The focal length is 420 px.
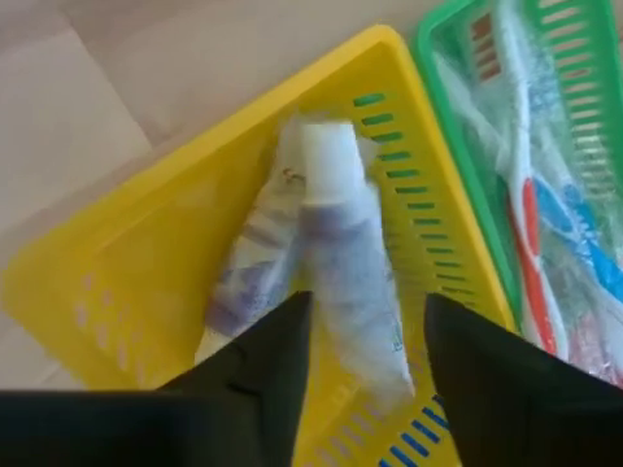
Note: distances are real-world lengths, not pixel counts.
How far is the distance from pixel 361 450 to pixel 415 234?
97 millimetres

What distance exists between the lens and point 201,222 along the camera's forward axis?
5.96 inches

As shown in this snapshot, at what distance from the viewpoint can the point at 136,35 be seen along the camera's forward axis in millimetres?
136

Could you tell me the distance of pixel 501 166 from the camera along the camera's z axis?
6.33 inches

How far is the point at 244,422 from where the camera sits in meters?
0.053

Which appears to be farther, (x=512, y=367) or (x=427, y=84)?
(x=427, y=84)

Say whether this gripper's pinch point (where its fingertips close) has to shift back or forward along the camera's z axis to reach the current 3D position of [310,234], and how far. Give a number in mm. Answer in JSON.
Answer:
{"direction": "forward", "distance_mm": 27}

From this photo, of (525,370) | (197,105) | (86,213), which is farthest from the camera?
(197,105)

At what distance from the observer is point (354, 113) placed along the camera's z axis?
142 mm

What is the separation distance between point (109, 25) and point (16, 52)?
2.7 centimetres

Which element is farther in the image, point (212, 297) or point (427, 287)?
point (427, 287)

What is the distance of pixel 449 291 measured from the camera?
0.170 m

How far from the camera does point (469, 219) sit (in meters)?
0.141

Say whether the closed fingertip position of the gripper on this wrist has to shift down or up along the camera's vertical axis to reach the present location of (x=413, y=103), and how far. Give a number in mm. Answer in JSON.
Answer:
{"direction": "up", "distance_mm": 59}

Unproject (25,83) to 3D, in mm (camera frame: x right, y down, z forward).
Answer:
(-81, -43, 124)

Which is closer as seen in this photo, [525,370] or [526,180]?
[525,370]

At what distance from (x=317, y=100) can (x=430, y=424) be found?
0.449 ft

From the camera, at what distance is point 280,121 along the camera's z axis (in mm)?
152

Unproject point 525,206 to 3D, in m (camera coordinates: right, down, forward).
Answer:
(0.083, -0.010, 0.158)

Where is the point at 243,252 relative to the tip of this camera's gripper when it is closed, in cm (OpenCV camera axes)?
(-3.9, -1.3, 3.4)

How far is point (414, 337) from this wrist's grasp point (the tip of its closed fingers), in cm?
10.7

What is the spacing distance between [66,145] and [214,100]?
0.049m

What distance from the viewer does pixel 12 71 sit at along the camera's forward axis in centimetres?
12.2

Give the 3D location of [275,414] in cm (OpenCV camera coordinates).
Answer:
(-0.6, 2.9, 6.7)

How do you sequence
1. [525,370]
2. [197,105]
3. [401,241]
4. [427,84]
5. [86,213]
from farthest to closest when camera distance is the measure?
[401,241]
[197,105]
[427,84]
[86,213]
[525,370]

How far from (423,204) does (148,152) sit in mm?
95

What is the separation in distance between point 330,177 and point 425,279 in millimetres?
72
